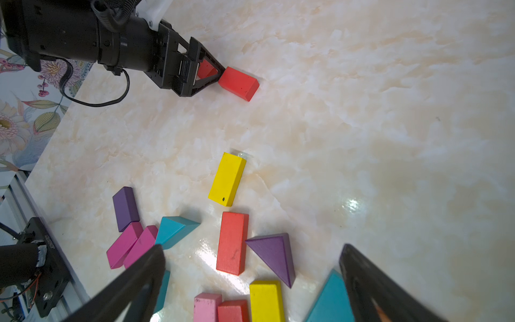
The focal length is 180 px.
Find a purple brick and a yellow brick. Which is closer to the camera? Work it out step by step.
Purple brick: pixel (125, 208), depth ≈ 28.4 cm
Yellow brick: pixel (227, 179), depth ≈ 23.1 cm
Comparison: 23.1 < 28.4
Closer to the camera: yellow brick
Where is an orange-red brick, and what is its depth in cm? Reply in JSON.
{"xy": [232, 242], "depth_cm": 20.6}
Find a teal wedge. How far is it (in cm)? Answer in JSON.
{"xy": [174, 229], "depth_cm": 22.6}
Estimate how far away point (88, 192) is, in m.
0.352
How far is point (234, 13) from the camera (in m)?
0.335
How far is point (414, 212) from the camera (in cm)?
16.6
